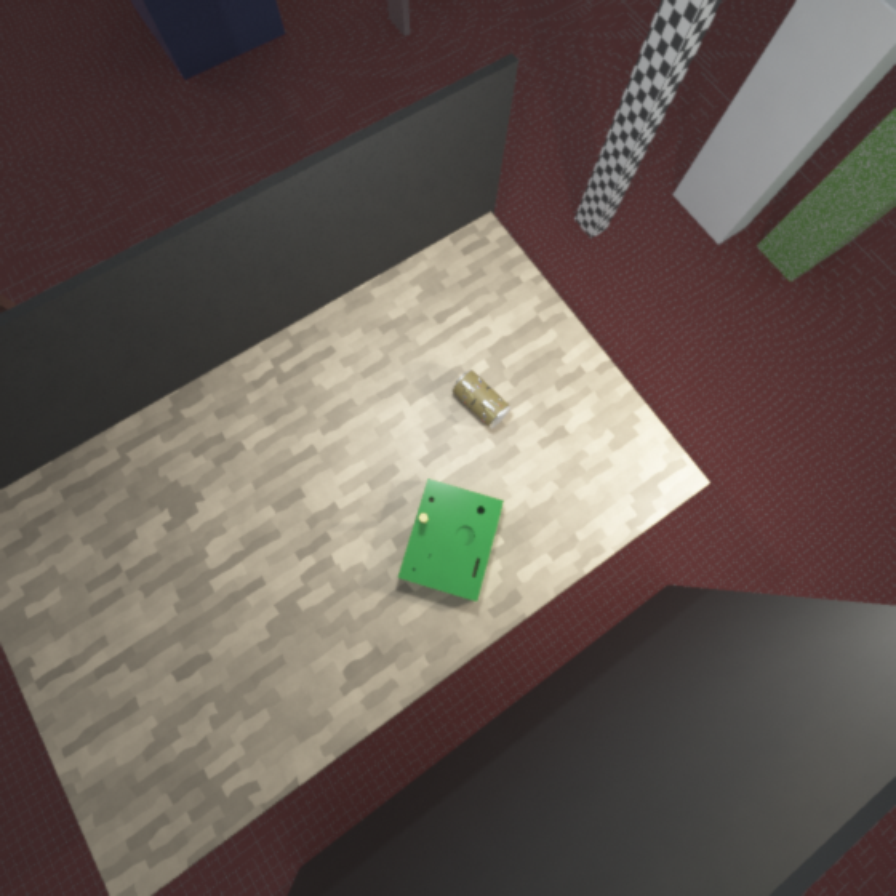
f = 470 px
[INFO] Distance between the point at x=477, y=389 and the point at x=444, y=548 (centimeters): 33.5 centimeters
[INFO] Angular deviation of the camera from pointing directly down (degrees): 14 degrees
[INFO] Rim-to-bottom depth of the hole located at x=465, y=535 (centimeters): 0.7 centimeters
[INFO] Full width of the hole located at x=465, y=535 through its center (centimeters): 4.0 centimeters
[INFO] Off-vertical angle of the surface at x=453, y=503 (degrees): 90 degrees
